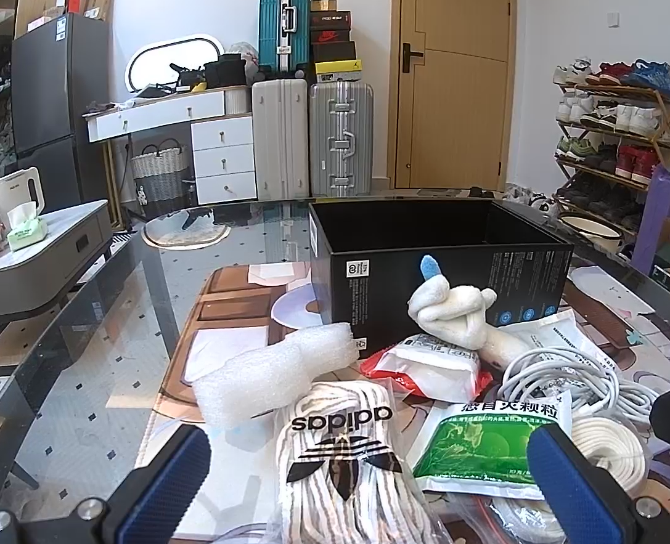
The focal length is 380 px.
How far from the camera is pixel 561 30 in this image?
5.605 feet

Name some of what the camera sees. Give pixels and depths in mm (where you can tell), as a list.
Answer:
- glass table (82, 388)
- black box (437, 252): 213 mm

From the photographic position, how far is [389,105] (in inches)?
93.78

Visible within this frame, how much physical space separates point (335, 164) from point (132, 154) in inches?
52.98

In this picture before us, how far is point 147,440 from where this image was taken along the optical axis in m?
0.175

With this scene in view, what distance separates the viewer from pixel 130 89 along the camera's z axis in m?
1.986

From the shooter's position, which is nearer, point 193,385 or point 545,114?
point 193,385

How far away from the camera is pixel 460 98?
239.4 cm

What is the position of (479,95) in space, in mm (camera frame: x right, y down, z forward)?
(995, -1307, 2385)

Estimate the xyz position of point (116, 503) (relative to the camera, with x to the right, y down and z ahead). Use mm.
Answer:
(-50, 48, 61)

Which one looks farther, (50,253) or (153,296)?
(50,253)

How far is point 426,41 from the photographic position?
2.197 m

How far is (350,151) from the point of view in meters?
2.002

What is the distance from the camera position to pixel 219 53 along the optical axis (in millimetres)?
2013

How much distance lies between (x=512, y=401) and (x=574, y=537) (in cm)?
10.6

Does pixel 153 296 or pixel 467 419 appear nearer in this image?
pixel 467 419

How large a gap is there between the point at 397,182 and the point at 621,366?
8.257 ft

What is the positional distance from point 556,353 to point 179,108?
83.57 inches
